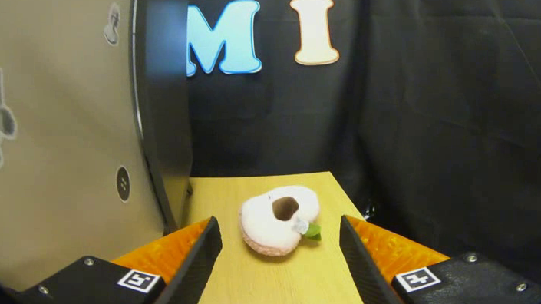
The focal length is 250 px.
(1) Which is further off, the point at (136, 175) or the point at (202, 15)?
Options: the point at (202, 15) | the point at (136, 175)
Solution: the point at (202, 15)
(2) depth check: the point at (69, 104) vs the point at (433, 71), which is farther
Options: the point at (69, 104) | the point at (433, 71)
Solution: the point at (433, 71)
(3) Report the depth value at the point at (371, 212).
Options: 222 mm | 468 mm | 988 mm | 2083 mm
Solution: 988 mm
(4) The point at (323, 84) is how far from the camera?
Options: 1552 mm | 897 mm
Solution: 897 mm
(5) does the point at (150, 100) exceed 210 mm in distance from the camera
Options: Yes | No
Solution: Yes
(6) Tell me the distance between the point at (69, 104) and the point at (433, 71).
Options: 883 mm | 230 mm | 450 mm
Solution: 883 mm
